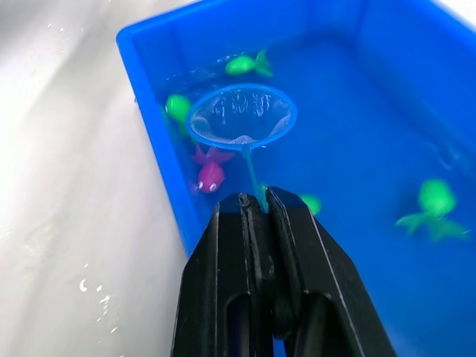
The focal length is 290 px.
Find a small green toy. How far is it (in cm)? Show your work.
Position in the image: (243, 63)
Edges: (227, 73), (269, 62)
Size in the image = √((269 - 227)² + (73 - 62)²) = 43 px
Actual size ≈ 3.8 cm
Depth = focal length × actual size / size in the image = 290 × 3.8 / 43 = 25.6 cm
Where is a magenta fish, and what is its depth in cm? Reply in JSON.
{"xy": [210, 175], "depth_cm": 19.5}
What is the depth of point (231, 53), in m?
0.242
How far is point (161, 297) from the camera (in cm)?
18.7
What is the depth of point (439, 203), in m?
0.161
